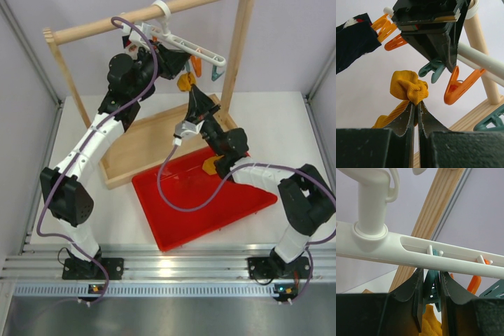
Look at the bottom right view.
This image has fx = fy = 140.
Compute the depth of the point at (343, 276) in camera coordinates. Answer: 510 mm.
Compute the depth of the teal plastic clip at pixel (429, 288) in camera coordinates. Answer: 124 mm.
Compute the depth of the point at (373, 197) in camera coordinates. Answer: 78 mm.
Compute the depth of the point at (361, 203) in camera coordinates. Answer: 83 mm.
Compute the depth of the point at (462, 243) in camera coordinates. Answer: 750 mm.
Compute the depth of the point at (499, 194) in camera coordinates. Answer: 585 mm.
